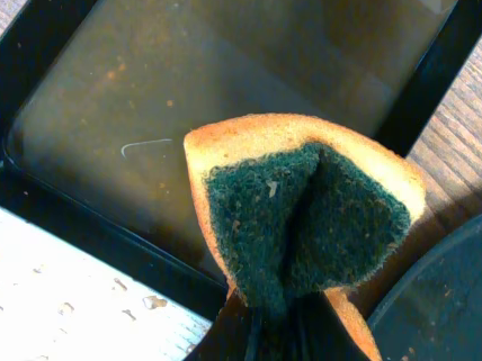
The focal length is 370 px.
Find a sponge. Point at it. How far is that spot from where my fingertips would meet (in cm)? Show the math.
Where the fingertips would meet: at (272, 288), depth ≈ 9.5 cm
Sponge: at (310, 197), depth ≈ 7.5 cm
Forward = object depth - fingertip depth = 7.5 - 9.5 = -2.0 cm
Right of the fingertips ≈ 0.8 cm
Down from the fingertips ≈ -2.6 cm
Distance = √(forward² + right² + down²) = √((-2.0)² + 0.8² + (-2.6)²) = 3.4 cm
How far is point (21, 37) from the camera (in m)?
0.161
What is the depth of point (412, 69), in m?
0.233
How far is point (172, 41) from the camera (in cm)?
20.3
